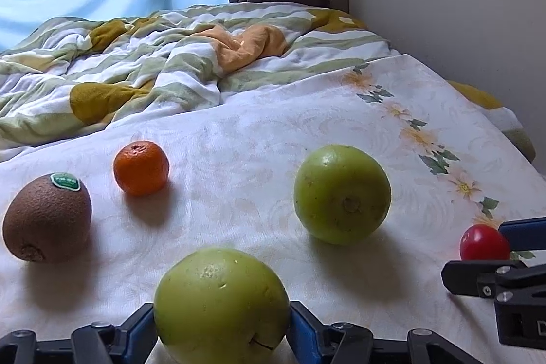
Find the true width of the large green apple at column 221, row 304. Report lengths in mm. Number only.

48

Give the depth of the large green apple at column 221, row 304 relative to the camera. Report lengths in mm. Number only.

118

